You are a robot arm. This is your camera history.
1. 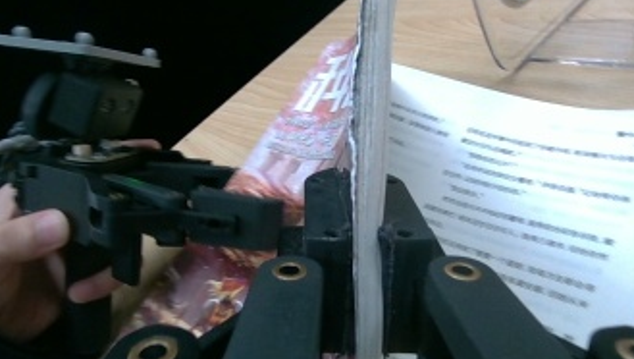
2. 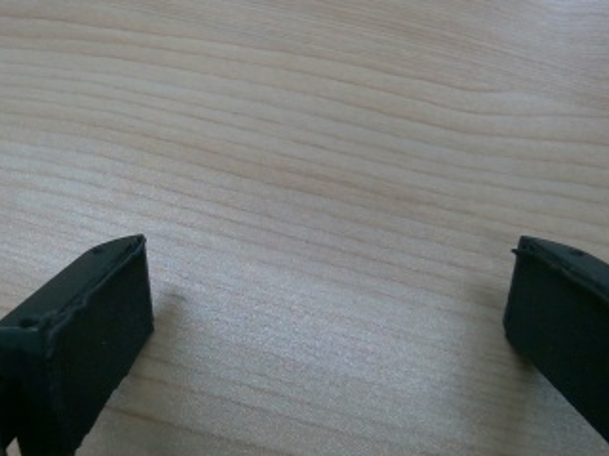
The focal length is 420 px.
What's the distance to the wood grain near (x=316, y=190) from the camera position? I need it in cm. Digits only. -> 12
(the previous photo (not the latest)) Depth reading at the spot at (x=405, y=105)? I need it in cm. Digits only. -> 23
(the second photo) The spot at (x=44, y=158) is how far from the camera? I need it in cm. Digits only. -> 12
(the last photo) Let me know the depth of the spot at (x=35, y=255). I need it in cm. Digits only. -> 11
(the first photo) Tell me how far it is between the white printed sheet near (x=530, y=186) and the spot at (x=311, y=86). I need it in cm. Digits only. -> 13
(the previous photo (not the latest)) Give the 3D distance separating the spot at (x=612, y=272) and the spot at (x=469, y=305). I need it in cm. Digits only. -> 12
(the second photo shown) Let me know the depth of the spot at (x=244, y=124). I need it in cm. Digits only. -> 13
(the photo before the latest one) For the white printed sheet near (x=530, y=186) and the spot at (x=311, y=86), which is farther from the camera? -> spot at (x=311, y=86)
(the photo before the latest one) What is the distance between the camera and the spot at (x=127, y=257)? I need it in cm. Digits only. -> 20
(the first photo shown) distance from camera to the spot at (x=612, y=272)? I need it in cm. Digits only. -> 14
